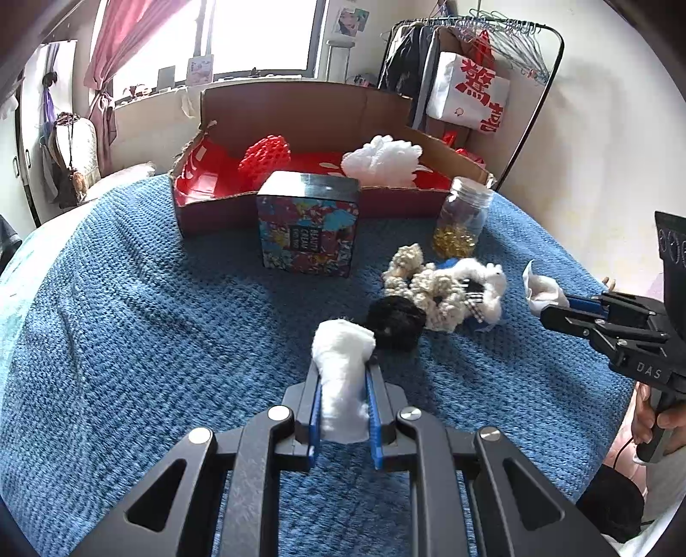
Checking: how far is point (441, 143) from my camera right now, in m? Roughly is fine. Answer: 0.34 meters
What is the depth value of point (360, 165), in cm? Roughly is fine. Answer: 28 centimeters
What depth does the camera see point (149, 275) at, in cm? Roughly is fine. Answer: 18 centimeters
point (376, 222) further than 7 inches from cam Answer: yes
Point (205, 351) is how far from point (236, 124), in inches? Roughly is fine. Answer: 16 inches
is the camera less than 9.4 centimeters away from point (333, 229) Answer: no
